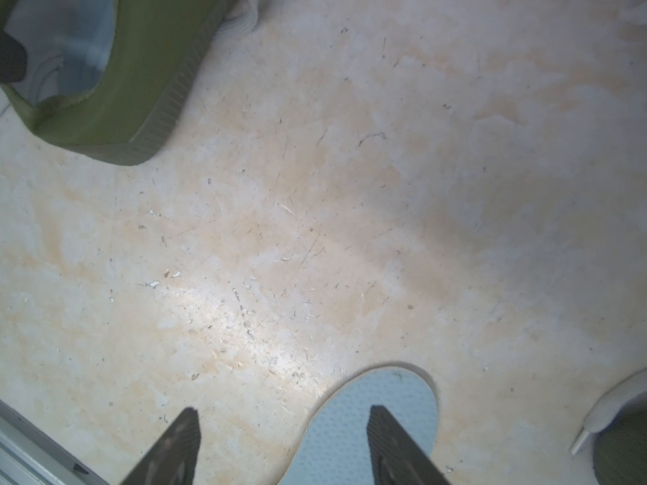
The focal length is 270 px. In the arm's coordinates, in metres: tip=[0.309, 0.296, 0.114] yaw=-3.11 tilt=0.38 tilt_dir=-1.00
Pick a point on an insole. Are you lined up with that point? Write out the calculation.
Insole: at (343, 424)
Where the gripper would land: (315, 310)
Offset right in the picture ~ 0.023 m
Offset up in the picture ~ -0.077 m
Picture right, in the arm's axes = (cos(yaw), sin(yaw)) = (cos(-3.11), sin(-3.11)) = (-1.000, -0.032)
Picture up, in the arm's axes = (-sin(yaw), cos(yaw)) = (0.032, -1.000)
Move = offset right * picture right + offset up * picture up = 0.023 * (-1.000, -0.032) + (-0.077) * (0.032, -1.000) = (-0.025, 0.076) m
Goal = tip + move = (0.309, 0.296) + (-0.025, 0.076) = (0.284, 0.372) m
Length of the move = sqrt((-0.025)**2 + 0.076**2) = 0.080 m
Lined up (within 0.02 m)? 0.080 >= 0.02, so no
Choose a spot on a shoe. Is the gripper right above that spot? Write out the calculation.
Shoe: at (136, 84)
Where the gripper would land: (315, 310)
Offset right in the picture ~ -0.095 m
Offset up in the picture ~ 0.127 m
Picture right, in the arm's axes = (cos(yaw), sin(yaw)) = (cos(-3.11), sin(-3.11)) = (-1.000, -0.032)
Picture up, in the arm's axes = (-sin(yaw), cos(yaw)) = (0.032, -1.000)
Move = offset right * picture right + offset up * picture up = -0.095 * (-1.000, -0.032) + 0.127 * (0.032, -1.000) = (0.099, -0.124) m
Goal = tip + move = (0.309, 0.296) + (0.099, -0.124) = (0.408, 0.172) m
Length of the move = sqrt(0.099**2 + (-0.124)**2) = 0.159 m
Lined up (within 0.02 m)? 0.159 >= 0.02, so no
